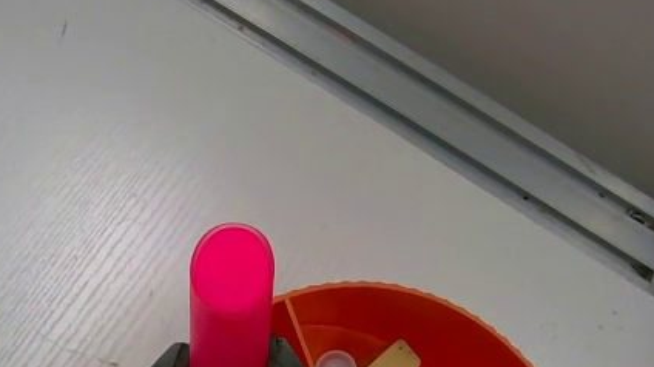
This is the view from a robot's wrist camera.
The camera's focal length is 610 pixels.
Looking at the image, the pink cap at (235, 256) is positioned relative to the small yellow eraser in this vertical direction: up.
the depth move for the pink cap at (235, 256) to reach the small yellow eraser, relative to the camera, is farther
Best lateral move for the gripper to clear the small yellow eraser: left.
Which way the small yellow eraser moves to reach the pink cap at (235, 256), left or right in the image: left.
